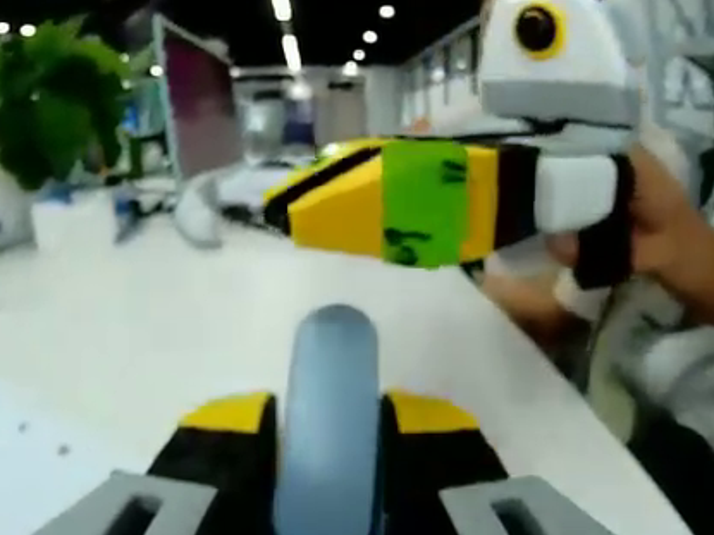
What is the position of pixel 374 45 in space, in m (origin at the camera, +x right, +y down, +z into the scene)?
(0.312, -3.566, 5.160)

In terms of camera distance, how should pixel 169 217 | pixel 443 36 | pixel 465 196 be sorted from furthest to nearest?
pixel 443 36 → pixel 169 217 → pixel 465 196

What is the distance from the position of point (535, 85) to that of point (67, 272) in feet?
1.15

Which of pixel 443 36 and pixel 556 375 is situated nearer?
pixel 556 375

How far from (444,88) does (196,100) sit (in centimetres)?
513.6

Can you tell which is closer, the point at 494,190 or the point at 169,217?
the point at 494,190

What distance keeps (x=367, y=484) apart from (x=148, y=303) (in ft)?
0.65

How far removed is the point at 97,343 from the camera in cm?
16.1

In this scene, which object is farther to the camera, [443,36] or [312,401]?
[443,36]

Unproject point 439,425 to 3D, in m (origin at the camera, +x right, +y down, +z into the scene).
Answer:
(0.023, 0.043, 0.092)

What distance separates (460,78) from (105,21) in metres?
5.11

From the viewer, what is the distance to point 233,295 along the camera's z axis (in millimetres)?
234

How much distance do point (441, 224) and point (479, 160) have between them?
0.66 inches

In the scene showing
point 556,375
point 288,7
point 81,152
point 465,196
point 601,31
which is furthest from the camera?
point 288,7

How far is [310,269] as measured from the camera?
0.932 feet

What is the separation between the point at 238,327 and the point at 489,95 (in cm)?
18.0

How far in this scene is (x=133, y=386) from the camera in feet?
0.45

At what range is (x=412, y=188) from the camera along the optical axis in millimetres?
73

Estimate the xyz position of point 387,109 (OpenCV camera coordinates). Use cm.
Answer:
(55.5, -271.6, 591.4)

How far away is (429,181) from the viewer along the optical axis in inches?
2.88

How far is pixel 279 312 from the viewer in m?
0.22

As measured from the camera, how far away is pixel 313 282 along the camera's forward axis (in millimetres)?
259

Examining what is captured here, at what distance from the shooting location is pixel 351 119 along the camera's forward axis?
6082mm
